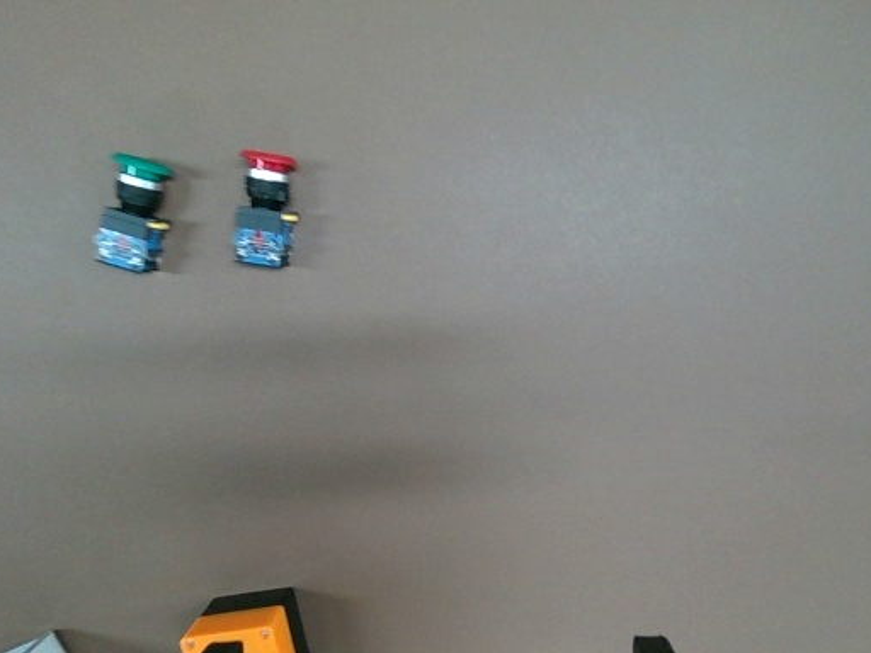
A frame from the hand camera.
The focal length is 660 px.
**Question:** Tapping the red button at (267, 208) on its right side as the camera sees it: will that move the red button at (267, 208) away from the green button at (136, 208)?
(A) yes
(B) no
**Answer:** (B)

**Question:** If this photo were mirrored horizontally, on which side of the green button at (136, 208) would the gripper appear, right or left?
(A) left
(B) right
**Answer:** (A)

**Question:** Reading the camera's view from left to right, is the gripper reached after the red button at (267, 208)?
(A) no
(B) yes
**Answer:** (B)

